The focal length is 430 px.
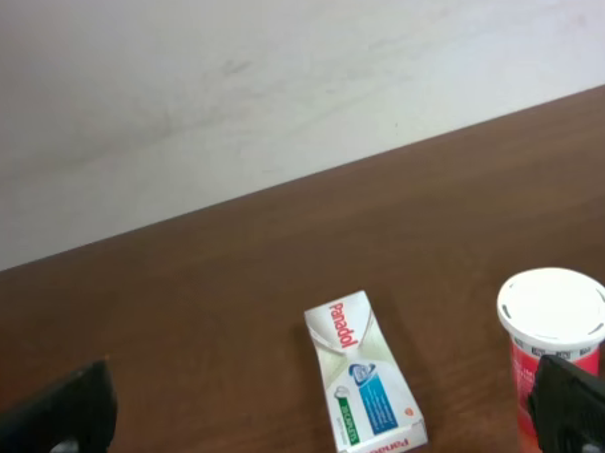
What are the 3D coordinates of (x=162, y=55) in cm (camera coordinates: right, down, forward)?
(-17.3, -21.4, 54.7)

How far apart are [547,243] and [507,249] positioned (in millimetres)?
32

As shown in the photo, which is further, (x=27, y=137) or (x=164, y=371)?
(x=27, y=137)

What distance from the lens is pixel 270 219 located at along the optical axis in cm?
55.1

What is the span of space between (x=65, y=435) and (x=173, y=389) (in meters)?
0.30

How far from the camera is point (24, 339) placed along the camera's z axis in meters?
0.49

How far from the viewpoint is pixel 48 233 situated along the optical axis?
0.66 meters

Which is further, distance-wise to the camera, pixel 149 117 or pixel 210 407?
pixel 149 117

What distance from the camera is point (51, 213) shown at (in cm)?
64.3

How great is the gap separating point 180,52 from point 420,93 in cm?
31.9

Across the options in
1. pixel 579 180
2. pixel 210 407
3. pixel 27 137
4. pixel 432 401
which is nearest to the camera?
pixel 432 401

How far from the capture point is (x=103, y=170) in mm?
615

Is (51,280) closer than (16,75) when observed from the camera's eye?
No

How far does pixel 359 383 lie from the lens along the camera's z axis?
0.27 meters

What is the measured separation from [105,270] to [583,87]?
70.3 centimetres

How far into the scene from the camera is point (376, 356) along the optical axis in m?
0.28

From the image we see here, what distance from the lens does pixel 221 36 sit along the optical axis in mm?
539

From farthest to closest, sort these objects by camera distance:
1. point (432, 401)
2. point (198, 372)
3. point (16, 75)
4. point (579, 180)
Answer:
1. point (16, 75)
2. point (579, 180)
3. point (198, 372)
4. point (432, 401)

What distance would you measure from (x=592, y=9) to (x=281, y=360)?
59.1 centimetres

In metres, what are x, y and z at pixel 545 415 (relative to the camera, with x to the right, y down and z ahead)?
(0.051, 0.040, 0.087)

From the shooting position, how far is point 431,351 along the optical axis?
303mm

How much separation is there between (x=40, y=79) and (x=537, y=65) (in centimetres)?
65.1

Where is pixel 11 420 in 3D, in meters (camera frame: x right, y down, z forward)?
(-0.046, 0.031, 0.070)
